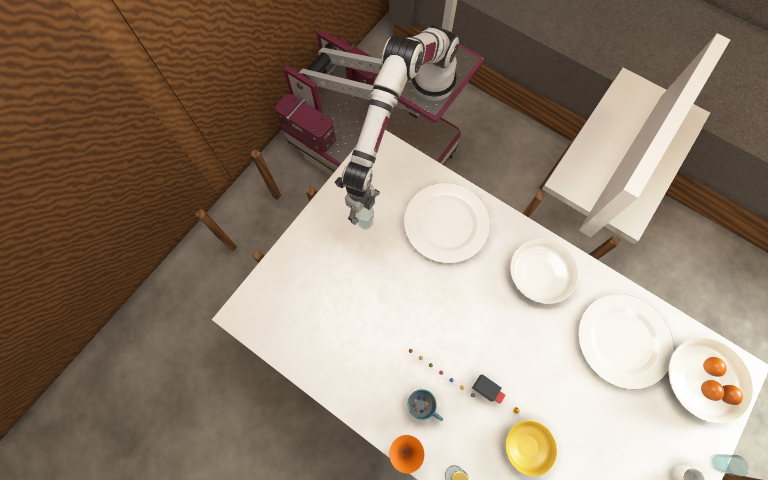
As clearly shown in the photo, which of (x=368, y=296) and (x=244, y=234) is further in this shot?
(x=244, y=234)

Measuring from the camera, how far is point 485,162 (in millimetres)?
2644

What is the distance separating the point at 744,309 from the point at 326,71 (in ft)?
7.981

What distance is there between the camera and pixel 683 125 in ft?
7.027

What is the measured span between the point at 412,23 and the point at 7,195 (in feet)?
7.019

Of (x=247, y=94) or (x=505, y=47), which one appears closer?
(x=247, y=94)

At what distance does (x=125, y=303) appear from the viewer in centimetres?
238.3

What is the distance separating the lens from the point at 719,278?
7.938 feet

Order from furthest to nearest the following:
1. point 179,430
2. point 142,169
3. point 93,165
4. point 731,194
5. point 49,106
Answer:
point 731,194 → point 179,430 → point 142,169 → point 93,165 → point 49,106

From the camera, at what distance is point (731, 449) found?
147.5cm

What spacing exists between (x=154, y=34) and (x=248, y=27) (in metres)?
0.468

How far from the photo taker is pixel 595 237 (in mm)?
2495

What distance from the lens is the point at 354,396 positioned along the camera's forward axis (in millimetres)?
1530

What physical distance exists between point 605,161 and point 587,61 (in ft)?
1.757

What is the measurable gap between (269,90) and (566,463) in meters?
2.044

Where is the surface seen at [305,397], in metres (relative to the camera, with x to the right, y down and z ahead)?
(-0.369, 0.739, 2.232)

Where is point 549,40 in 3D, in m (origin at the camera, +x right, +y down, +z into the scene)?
(0.801, -0.966, 2.302)

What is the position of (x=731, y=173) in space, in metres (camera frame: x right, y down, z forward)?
(1.636, -0.313, 2.237)

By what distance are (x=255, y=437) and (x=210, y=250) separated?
3.130 ft

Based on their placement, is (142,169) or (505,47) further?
(505,47)

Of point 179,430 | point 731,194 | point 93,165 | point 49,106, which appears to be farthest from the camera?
point 731,194

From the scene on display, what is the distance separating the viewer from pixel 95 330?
7.561ft

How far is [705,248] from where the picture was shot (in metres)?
2.473
